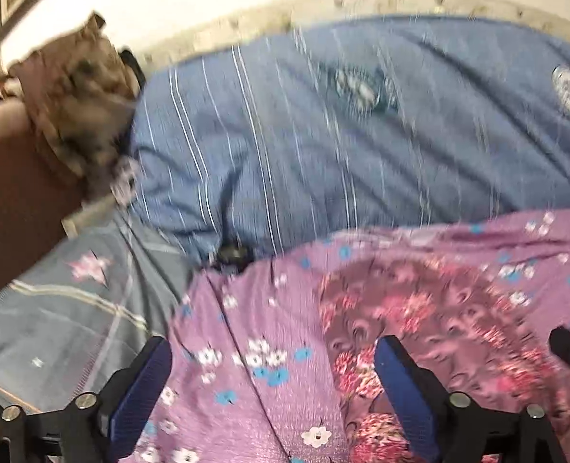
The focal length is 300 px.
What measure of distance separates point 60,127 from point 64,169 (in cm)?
9.8

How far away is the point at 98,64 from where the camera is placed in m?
0.523

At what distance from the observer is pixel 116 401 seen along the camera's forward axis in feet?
0.204

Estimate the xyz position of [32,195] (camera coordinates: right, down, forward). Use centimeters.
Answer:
(-52.0, -9.1, 44.9)

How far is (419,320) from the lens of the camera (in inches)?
10.44

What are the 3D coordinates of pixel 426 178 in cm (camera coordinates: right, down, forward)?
(24.9, -9.7, 47.7)

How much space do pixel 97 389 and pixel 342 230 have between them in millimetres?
459

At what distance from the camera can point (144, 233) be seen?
21.07 inches

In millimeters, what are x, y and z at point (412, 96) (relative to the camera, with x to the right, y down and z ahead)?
(230, -248, 463)

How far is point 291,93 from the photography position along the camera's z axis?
1.664 ft

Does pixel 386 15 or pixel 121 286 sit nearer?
pixel 121 286

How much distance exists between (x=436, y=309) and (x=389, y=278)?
0.226 ft

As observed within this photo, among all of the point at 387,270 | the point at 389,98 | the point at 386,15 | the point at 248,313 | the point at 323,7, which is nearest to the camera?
the point at 387,270

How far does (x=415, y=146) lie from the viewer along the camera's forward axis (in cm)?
47.3

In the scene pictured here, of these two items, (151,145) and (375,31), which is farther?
(151,145)

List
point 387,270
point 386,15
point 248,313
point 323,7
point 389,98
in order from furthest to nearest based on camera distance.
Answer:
point 323,7, point 386,15, point 389,98, point 248,313, point 387,270

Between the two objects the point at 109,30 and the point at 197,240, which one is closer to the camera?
the point at 197,240

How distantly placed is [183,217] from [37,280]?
0.310 m

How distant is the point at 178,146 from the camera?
567 mm

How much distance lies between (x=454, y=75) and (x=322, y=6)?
42.3cm

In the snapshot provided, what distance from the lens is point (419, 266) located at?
326 millimetres

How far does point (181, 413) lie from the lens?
26.5 centimetres

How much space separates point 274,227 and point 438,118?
36.9cm
